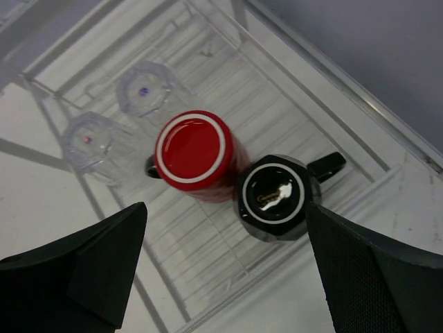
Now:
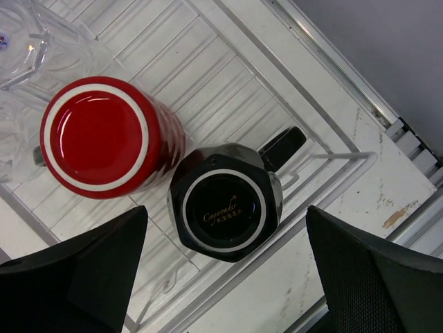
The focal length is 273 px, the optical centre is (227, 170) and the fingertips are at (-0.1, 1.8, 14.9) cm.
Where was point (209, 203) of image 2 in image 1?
[262, 189]
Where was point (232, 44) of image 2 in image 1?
[293, 99]
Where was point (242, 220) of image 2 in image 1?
[285, 202]
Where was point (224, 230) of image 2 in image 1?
[271, 208]
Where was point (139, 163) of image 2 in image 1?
[216, 165]
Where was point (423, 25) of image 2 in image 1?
out of view
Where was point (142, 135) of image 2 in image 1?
[221, 147]
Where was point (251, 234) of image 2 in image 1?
[291, 212]
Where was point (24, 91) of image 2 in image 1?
[149, 121]
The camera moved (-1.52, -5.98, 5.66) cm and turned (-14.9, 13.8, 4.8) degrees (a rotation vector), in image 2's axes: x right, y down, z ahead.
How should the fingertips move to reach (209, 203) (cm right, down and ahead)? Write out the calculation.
In image 1: (262, 189)
Lens distortion: small
With the camera's turn undone = (262, 189) rotated by (14.9, -13.8, -4.8) degrees = (194, 117)
Shift in y = 117 - 203 = -86 px
Pixels from centre = 117 - 170 = -53 px
Depth = (focal length * move down - pixels from centre * move ahead) / shift = (273 * (-5.98) - (-53) * 5.66) / (-86) = (-1632.54 - (-299.98)) / (-86) = -1332.56 / (-86) = 15.5 cm
Right of the camera = (x - centre x) * depth / focal length = (209 - 227) * 15.5 / 273 = -1.0 cm
Down from the camera = (y - centre y) * depth / focal length = (203 - 170) * 15.5 / 273 = 1.9 cm
Offset = (right, down, depth) - fingertips = (-1.0, 1.9, 15.5) - (-0.1, 1.8, 14.9) = (-0.9, 0.1, 0.6) cm
Between the fingers? yes
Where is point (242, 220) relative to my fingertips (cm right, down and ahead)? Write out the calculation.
In image 1: (285, 202)
Lens distortion: small
With the camera's turn undone = (285, 202) rotated by (14.9, -13.8, -4.8) degrees = (218, 128)
Shift in y = 128 - 220 = -92 px
Pixels from centre = 128 - 170 = -42 px
Depth = (focal length * move down - pixels from centre * move ahead) / shift = (273 * (-5.98) - (-42) * 5.66) / (-92) = (-1632.54 - (-237.72)) / (-92) = -1394.82 / (-92) = 15.2 cm
Right of the camera = (x - centre x) * depth / focal length = (242 - 227) * 15.2 / 273 = 0.8 cm
Down from the camera = (y - centre y) * depth / focal length = (220 - 170) * 15.2 / 273 = 2.8 cm
Offset = (right, down, depth) - fingertips = (0.8, 2.8, 15.2) - (-0.1, 1.8, 14.9) = (0.9, 1.0, 0.3) cm
Between the fingers? yes
